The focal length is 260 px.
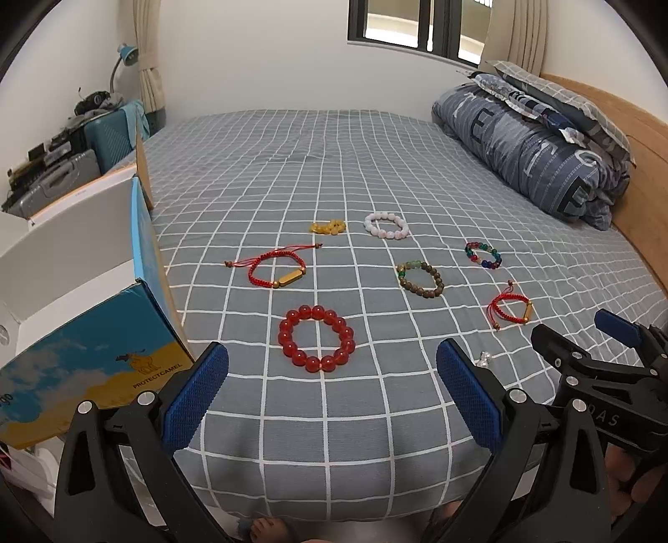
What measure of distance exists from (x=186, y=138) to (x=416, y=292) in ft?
3.438

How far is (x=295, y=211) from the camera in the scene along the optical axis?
41.0 centimetres

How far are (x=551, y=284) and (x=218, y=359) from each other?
462 mm

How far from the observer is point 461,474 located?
0.445 feet

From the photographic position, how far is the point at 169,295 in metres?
0.232

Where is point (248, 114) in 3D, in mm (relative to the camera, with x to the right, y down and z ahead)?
(-389, -738, 976)

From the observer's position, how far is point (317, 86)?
97.8 cm

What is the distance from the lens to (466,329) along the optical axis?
245mm

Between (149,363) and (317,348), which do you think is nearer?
(149,363)

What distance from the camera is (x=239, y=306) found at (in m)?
0.257

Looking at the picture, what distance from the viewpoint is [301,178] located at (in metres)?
0.541

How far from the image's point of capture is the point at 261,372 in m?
0.202

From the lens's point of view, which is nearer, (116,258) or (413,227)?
(116,258)

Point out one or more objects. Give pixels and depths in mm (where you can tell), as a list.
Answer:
- white bead bracelet (385, 226)
- rolled blue duvet (535, 150): 514 mm
- brown bead bracelet (420, 279)
- gold bar (276, 267): 303 mm
- grey checked bed (334, 167): 615 mm
- multicolour bead bracelet (483, 255)

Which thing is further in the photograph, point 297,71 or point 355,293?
point 297,71

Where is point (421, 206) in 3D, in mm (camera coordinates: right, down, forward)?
(170, -130, 460)

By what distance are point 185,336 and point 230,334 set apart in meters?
0.047

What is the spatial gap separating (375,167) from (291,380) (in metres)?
0.602
